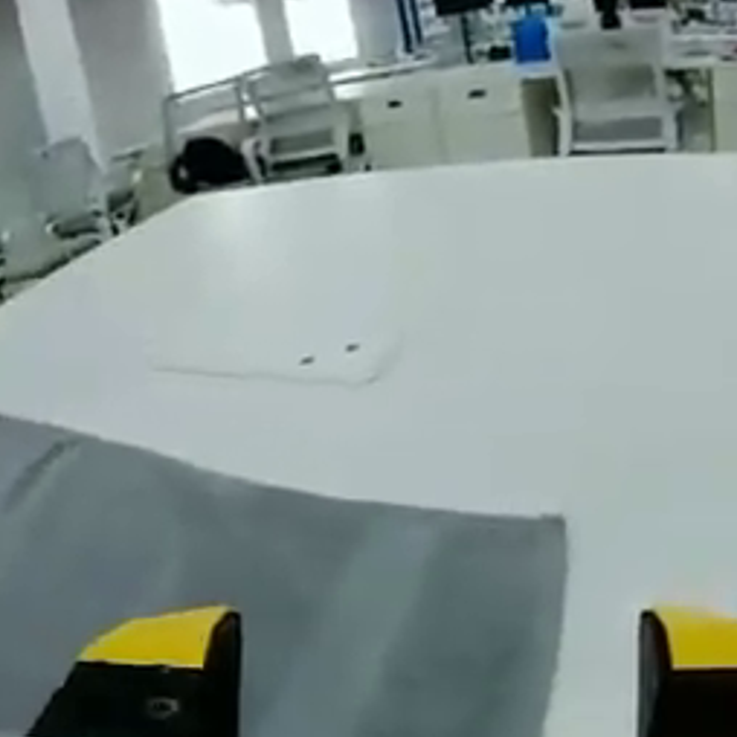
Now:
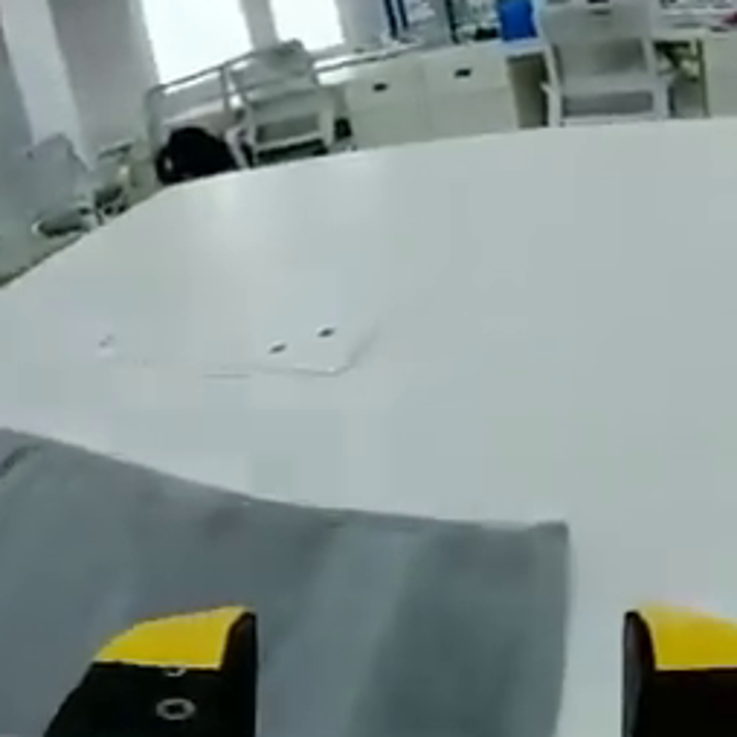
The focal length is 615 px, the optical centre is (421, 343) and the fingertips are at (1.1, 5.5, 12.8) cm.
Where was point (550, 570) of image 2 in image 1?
[550, 557]
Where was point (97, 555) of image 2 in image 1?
[143, 539]
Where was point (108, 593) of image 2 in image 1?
[152, 573]
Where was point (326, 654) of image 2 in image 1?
[353, 625]
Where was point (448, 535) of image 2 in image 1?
[460, 525]
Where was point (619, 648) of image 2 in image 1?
[635, 645]
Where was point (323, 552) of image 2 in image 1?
[350, 540]
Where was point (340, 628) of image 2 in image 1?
[366, 603]
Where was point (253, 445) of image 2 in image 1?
[286, 444]
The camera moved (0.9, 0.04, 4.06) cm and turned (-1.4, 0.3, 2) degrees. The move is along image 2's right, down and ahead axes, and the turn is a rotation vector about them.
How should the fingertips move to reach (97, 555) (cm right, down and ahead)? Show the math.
In image 1: (143, 539)
Lens distortion: too large to triangulate
Depth by eye ~ 25.6 cm
Right of the camera ~ -15.8 cm
Down from the camera ~ 10.4 cm
From the fingertips = (right, down, depth) - fingertips = (-15.8, 10.4, 25.6) - (1.1, 5.5, 12.8) = (-16.9, 4.9, 12.8) cm
Between the fingers? no
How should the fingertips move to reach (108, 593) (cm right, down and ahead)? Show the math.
In image 1: (152, 573)
Lens distortion: too large to triangulate
Depth by eye ~ 23.3 cm
Right of the camera ~ -14.0 cm
Down from the camera ~ 11.2 cm
From the fingertips = (right, down, depth) - fingertips = (-14.0, 11.2, 23.3) - (1.1, 5.5, 12.8) = (-15.1, 5.7, 10.5) cm
Between the fingers? no
